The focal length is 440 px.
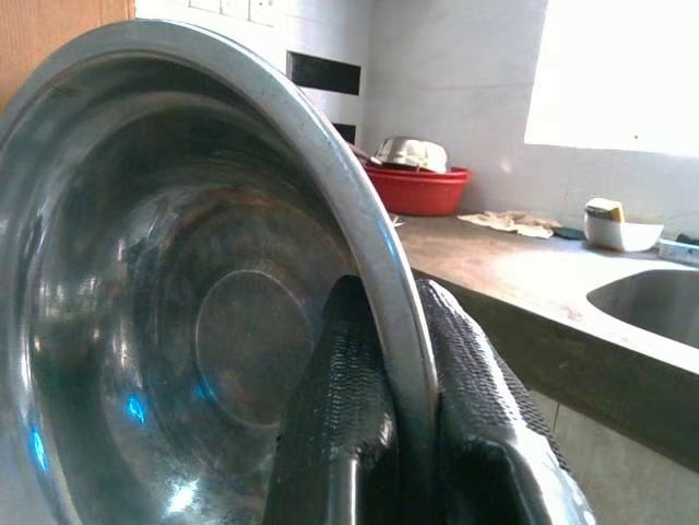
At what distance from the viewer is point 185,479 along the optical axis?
0.449ft

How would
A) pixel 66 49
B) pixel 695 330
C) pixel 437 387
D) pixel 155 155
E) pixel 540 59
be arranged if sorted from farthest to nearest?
pixel 540 59 > pixel 695 330 > pixel 155 155 > pixel 66 49 > pixel 437 387

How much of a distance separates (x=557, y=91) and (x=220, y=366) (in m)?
1.138

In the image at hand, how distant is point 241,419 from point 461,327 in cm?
9.0

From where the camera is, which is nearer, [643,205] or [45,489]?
[45,489]

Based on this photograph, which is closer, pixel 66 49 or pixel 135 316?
pixel 66 49

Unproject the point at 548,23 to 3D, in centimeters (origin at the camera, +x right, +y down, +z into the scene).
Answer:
(47.6, -55.0, 104.4)

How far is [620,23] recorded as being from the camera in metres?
0.942

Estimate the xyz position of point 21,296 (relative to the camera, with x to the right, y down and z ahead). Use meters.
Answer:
(-0.100, 0.012, 0.137)

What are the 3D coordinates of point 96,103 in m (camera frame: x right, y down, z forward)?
(-0.063, -0.038, 0.111)

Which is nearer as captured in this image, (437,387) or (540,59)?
(437,387)

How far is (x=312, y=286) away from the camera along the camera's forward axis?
12.0 centimetres

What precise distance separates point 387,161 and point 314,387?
1052 millimetres

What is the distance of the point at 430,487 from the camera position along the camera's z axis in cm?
6.3

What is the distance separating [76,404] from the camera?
0.144 meters

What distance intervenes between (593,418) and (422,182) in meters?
0.680

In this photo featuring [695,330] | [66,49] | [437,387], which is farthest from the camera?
[695,330]

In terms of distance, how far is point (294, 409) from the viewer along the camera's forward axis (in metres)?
0.059

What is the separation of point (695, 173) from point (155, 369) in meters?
1.043

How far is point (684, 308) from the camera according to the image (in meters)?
0.787

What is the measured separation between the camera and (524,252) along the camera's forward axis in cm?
80.1

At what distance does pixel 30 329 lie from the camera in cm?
14.0

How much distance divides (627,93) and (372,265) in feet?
3.672
